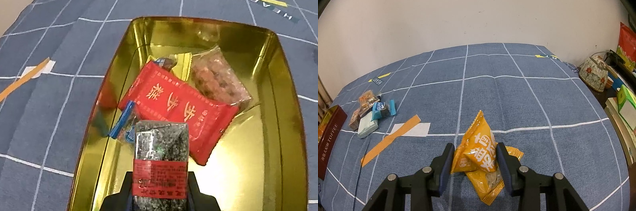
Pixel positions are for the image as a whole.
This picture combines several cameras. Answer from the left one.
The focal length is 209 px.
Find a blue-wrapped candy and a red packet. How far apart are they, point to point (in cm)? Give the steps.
Blue-wrapped candy: at (123, 120), depth ≈ 20.1 cm
Red packet: at (178, 105), depth ≈ 19.2 cm
Gap in the image plane ≈ 5.5 cm
Depth gap = 20.1 - 19.2 = 0.9 cm
Distance = √(gap in the image plane² + depth gap²) = √(5.5² + 0.9²) = 5.6 cm
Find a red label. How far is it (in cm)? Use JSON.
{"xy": [160, 179], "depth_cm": 9.6}
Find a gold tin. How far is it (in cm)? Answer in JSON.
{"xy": [287, 132], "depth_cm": 17.2}
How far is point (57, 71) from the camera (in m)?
0.256
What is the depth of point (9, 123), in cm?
22.9
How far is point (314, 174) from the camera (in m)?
0.171
